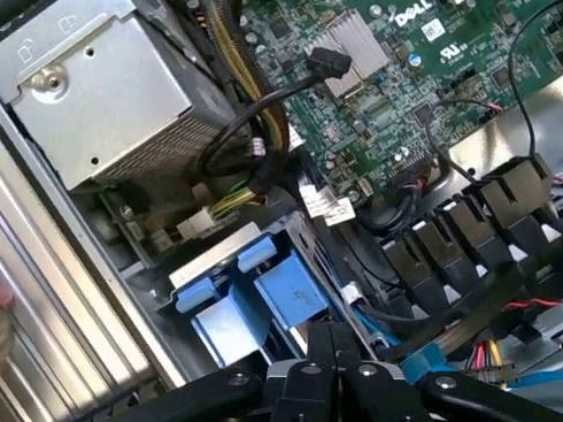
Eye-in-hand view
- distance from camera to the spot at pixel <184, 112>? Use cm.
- 18 centimetres
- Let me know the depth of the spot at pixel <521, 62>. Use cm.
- 31 centimetres
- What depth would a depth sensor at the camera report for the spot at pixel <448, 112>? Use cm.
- 32 centimetres
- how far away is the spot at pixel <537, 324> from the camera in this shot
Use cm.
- 23 centimetres
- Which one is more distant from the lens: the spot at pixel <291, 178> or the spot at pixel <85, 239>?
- The spot at pixel <291, 178>
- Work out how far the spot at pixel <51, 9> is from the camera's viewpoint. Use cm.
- 18 centimetres
